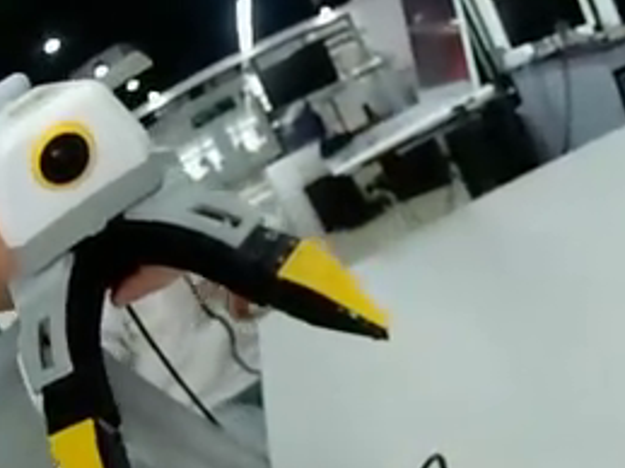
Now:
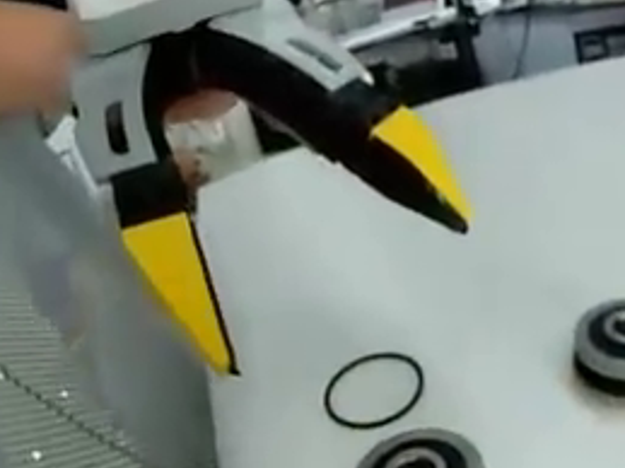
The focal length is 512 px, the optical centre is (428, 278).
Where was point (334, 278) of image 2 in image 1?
[406, 455]
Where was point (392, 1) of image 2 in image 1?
[423, 77]
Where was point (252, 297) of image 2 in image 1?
out of view
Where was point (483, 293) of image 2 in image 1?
out of view
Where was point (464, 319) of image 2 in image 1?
out of view
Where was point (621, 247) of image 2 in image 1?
out of view
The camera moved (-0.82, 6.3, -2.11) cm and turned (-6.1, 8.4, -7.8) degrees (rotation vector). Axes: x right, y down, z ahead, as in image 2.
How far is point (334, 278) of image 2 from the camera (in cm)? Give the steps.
Match in image 1: (406, 455)
Lens distortion: too large to triangulate
Estimated depth ≈ 29.5 cm
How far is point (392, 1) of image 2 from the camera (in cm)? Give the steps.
Match in image 1: (423, 77)
Lens distortion: too large to triangulate
Estimated depth ≈ 85.8 cm
